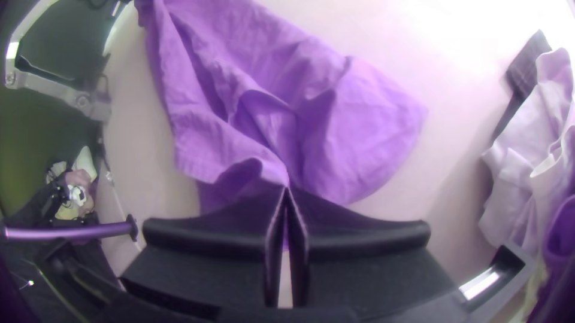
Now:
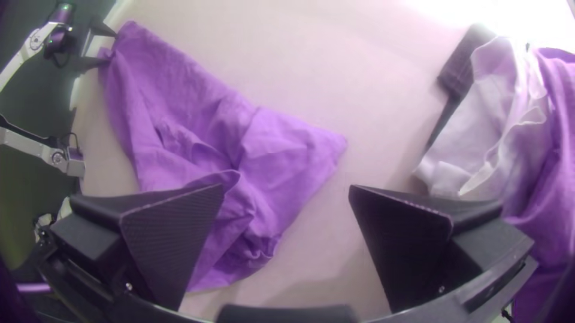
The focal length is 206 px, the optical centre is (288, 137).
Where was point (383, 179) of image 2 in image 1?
[454, 158]
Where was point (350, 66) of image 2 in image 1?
[433, 40]
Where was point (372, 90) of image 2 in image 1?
[452, 67]
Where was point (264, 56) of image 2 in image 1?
[346, 12]
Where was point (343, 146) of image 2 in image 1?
[425, 117]
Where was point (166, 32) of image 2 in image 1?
out of view
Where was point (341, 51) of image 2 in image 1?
[425, 24]
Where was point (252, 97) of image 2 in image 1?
[332, 49]
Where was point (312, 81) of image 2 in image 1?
[397, 46]
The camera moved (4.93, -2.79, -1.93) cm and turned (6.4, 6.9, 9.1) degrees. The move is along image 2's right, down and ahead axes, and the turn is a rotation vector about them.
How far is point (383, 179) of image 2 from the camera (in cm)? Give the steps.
Match in image 1: (454, 158)
Lens distortion: too large to triangulate
Depth by eye ≈ 17.9 cm
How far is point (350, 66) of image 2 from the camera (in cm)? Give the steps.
Match in image 1: (433, 40)
Lens distortion: too large to triangulate
Depth by eye ≈ 20.6 cm
